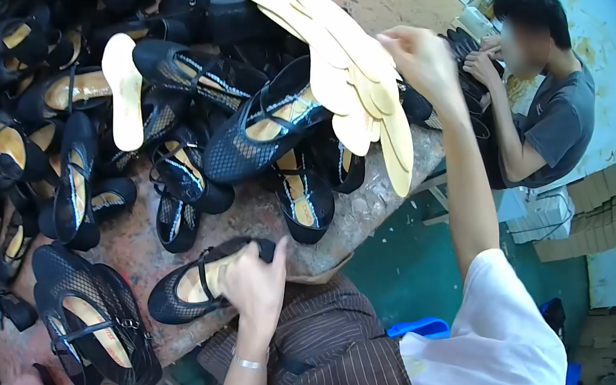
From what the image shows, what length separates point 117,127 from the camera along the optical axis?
12.41 inches

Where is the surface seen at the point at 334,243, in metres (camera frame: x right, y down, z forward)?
(0.047, 0.088, 0.433)

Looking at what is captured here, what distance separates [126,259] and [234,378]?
28.4 centimetres

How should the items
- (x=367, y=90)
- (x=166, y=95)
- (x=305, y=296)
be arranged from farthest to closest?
1. (x=305, y=296)
2. (x=166, y=95)
3. (x=367, y=90)

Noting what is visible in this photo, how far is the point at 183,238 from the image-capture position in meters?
0.369

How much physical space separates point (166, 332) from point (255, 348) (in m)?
0.200

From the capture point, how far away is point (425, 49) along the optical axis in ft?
0.746

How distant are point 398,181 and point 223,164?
0.226 meters

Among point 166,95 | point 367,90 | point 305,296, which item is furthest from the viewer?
point 305,296

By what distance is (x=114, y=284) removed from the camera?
1.067 feet

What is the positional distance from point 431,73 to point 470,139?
81 millimetres

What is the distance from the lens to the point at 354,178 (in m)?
0.396

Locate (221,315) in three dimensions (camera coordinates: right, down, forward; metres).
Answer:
(-0.143, 0.212, 0.383)

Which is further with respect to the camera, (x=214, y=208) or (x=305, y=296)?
(x=305, y=296)

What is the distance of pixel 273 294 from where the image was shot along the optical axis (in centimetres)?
30.0

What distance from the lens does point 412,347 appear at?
25.8 cm

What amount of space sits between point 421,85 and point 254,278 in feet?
0.968

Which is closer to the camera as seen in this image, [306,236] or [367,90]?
[367,90]

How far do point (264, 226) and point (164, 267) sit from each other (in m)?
0.193

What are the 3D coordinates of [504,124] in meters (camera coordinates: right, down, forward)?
(0.542, -0.182, 0.525)

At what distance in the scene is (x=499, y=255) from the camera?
0.243m

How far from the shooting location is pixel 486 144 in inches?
26.66

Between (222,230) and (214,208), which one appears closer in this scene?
(214,208)
